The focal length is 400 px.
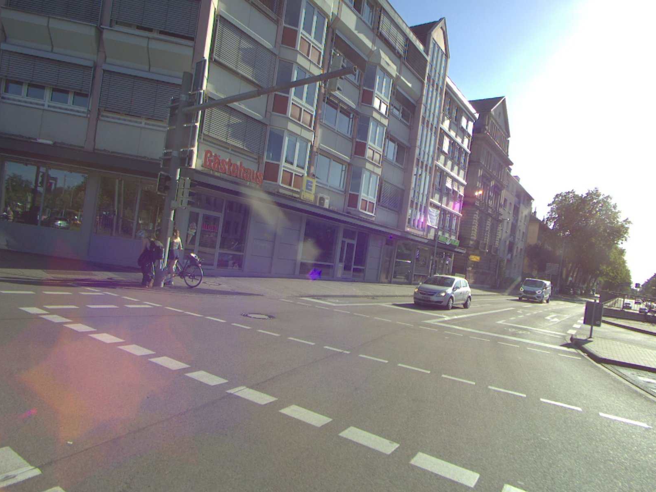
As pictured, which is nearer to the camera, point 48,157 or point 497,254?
point 48,157

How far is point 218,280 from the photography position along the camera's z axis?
52.2ft

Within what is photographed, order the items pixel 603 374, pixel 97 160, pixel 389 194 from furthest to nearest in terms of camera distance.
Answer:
1. pixel 389 194
2. pixel 97 160
3. pixel 603 374

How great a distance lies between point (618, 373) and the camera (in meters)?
7.81

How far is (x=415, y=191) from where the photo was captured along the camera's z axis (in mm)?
29400

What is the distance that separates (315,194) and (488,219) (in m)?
31.7

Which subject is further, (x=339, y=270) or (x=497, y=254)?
(x=497, y=254)

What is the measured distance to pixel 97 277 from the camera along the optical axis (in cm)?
1236

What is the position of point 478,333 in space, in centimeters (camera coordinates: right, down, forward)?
(440, 245, 1149)

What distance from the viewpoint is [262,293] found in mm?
14437

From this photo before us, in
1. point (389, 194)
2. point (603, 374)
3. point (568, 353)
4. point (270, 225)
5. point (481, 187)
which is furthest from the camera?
point (481, 187)

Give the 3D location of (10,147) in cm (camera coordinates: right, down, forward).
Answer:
(-1033, -307, 1400)

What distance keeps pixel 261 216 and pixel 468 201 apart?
30223 mm

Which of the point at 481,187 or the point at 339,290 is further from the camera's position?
the point at 481,187

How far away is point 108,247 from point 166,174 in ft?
11.9

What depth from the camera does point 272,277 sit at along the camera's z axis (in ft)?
63.8

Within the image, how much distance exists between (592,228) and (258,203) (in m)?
70.7

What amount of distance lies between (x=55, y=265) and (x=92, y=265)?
128cm

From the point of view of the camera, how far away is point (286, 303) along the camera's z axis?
12.8m

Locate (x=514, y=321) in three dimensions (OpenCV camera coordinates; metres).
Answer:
(7.71, 2.98, 16.14)

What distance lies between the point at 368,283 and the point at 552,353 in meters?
16.5

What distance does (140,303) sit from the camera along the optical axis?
8989 millimetres

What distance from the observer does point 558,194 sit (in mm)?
73367
